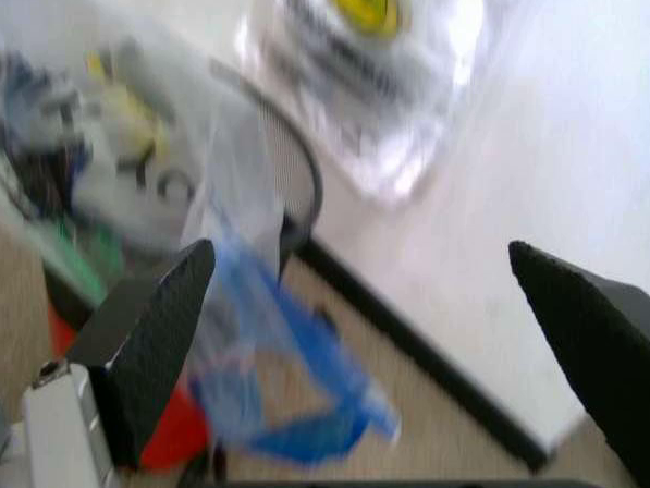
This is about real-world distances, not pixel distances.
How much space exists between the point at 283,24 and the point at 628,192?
490 mm

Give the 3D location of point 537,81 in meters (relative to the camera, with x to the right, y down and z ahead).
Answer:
(0.268, -0.154, 0.443)

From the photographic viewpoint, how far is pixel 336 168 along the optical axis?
1.775ft

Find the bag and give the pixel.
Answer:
(252, 341)

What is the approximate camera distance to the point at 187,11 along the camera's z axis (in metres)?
0.651

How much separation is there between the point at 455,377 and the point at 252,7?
0.576 meters

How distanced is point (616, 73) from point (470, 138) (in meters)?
0.164

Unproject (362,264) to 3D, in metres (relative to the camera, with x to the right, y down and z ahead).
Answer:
(0.064, 0.026, 0.616)

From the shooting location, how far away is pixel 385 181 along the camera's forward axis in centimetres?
51.3

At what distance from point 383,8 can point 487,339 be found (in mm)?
397

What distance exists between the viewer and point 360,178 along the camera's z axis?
0.526 metres

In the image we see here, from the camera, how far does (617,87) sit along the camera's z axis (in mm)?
411

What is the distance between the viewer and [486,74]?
1.479ft

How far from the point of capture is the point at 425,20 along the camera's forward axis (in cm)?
45.5

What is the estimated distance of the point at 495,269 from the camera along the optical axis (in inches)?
20.47

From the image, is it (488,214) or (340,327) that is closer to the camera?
(488,214)
